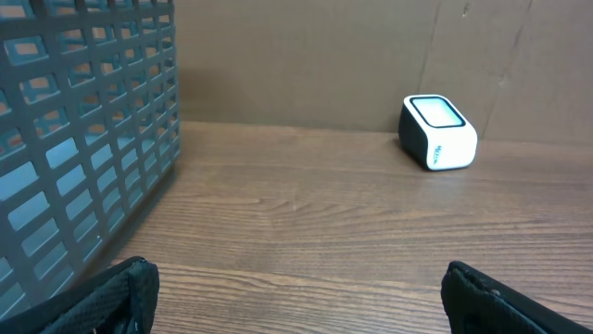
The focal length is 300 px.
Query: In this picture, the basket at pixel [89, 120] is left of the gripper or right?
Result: From what I can see, left.
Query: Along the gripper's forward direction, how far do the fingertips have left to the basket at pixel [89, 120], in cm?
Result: It's 15.3 centimetres.
